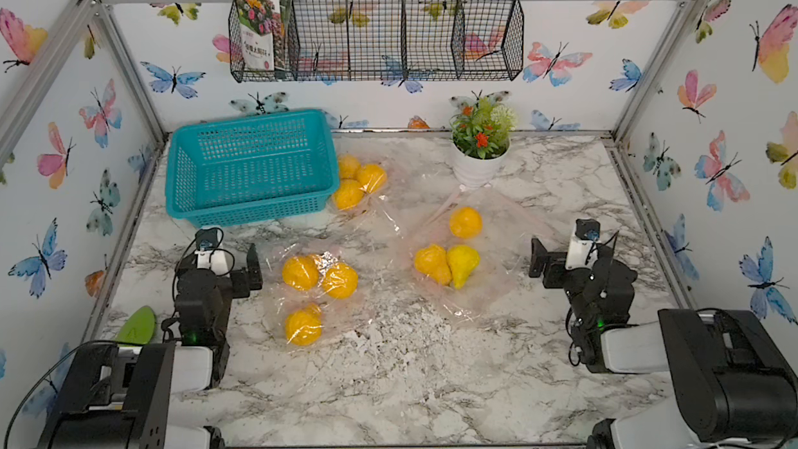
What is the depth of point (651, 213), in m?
1.14
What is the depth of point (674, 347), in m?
0.51
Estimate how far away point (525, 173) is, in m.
1.16
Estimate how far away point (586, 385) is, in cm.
85.2
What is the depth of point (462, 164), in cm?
106.6
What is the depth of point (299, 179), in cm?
114.1
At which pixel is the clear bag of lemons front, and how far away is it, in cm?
(314, 290), 90.4 cm
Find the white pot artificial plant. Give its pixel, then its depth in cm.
(481, 138), 101.4 cm
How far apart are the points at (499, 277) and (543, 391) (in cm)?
21.2
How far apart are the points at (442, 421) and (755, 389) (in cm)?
47.8
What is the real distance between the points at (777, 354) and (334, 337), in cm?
63.8
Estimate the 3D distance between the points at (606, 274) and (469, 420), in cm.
33.4
